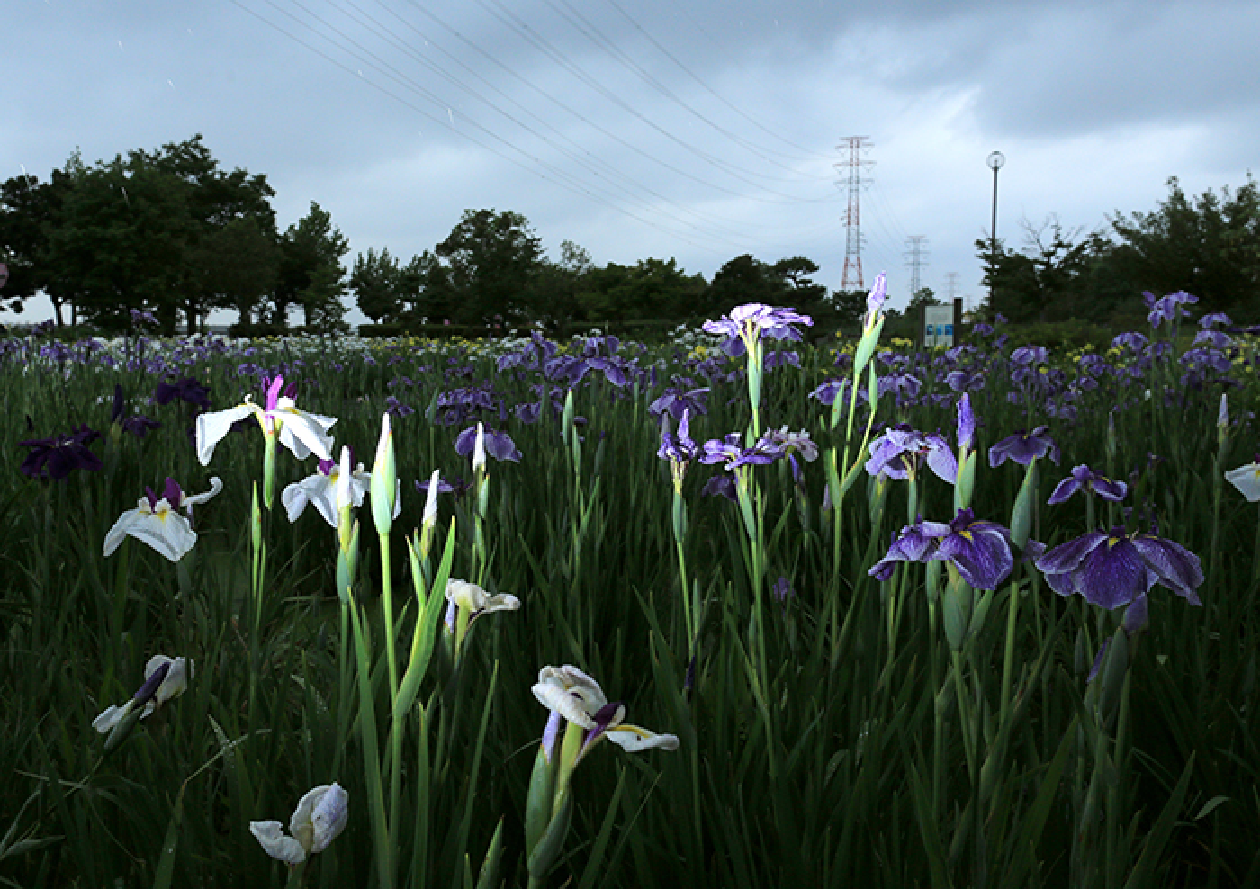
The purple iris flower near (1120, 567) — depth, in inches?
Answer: 33.8 in
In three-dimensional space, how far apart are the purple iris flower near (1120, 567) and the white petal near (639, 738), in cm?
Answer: 43.8 cm
